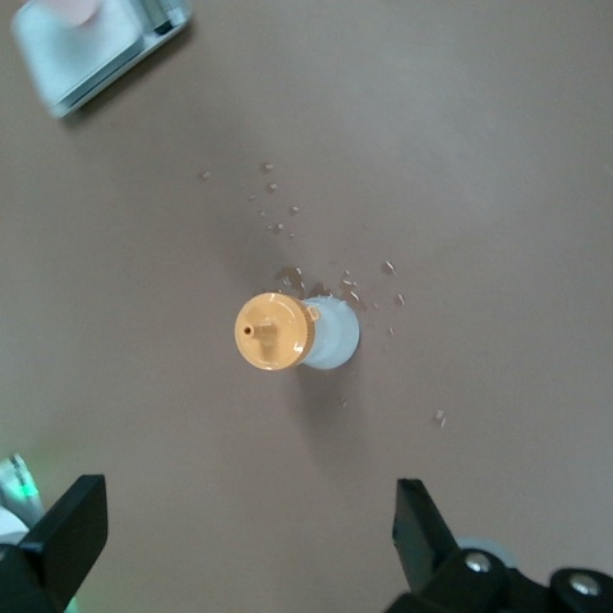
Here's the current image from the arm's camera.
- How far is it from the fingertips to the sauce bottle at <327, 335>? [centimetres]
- Estimated at 19.1 cm.
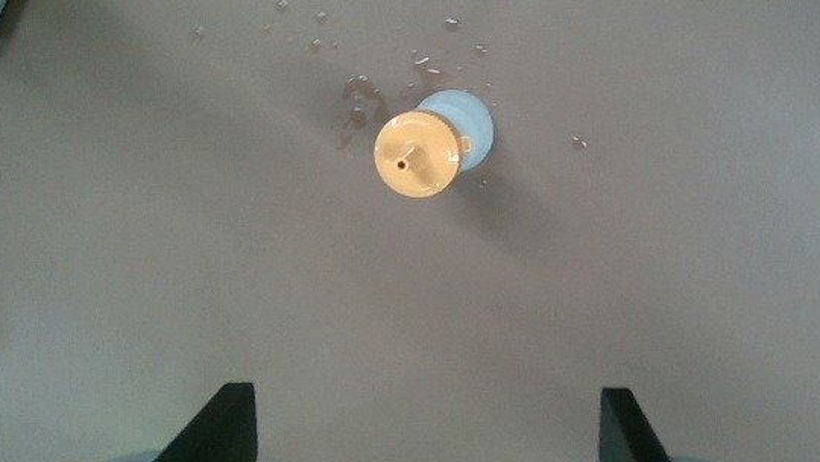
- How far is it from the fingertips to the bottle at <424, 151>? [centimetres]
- Estimated at 20.8 cm.
